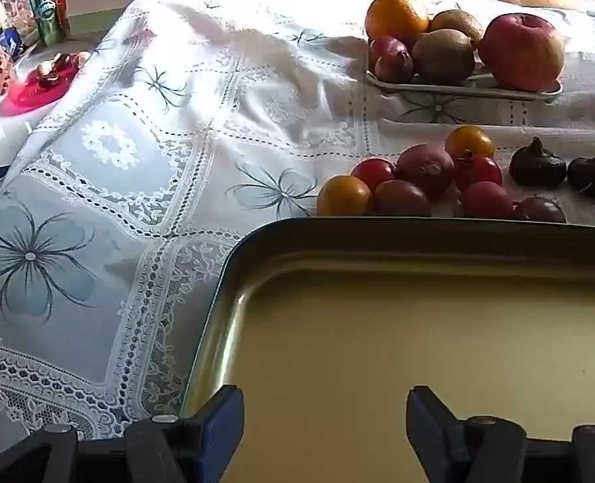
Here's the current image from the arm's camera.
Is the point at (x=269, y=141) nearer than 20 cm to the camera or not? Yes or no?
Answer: no
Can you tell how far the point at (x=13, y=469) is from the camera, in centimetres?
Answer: 7.5 cm
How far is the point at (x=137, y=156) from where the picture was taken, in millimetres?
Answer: 346 mm
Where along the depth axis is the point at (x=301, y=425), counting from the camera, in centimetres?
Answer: 21.9 cm
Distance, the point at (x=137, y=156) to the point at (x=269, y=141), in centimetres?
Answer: 10.9 cm
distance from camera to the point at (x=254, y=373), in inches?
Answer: 9.5 in
